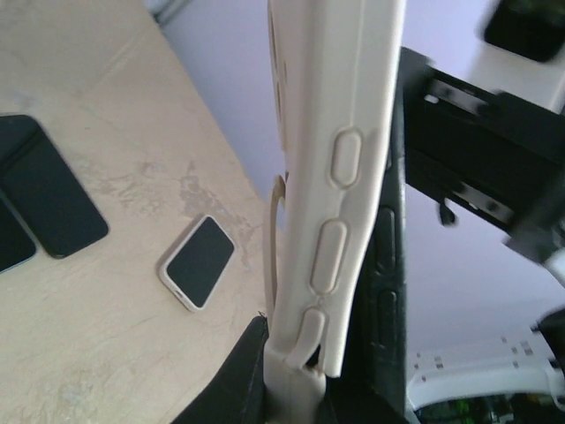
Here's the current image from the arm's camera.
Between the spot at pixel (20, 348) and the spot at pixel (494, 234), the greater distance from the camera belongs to the spot at pixel (494, 234).
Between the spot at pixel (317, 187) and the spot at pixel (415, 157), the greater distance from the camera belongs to the spot at pixel (415, 157).
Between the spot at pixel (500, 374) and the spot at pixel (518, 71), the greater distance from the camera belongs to the spot at pixel (500, 374).
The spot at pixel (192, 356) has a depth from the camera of 0.401 m.
